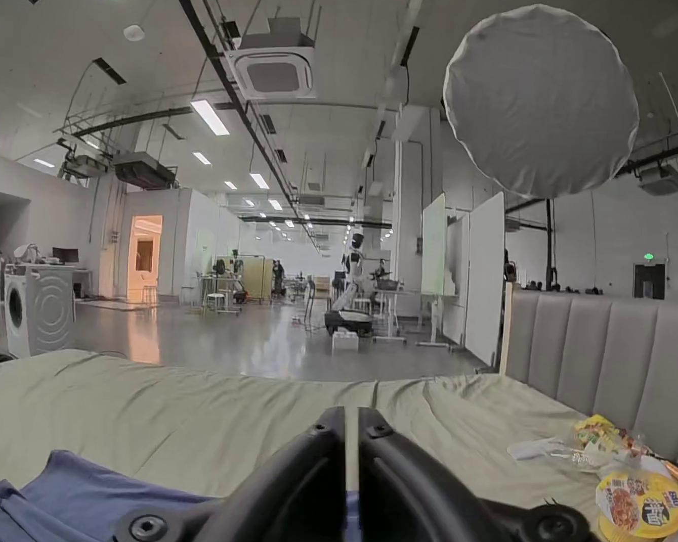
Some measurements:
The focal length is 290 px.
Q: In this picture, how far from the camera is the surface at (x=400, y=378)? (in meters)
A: 2.434
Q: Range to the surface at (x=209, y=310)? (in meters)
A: 5.932
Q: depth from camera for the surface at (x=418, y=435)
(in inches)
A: 23.1
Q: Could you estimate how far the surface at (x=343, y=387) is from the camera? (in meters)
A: 0.898
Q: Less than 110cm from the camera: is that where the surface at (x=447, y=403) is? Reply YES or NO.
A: YES
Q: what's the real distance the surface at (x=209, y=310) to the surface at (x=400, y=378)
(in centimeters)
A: 489.7
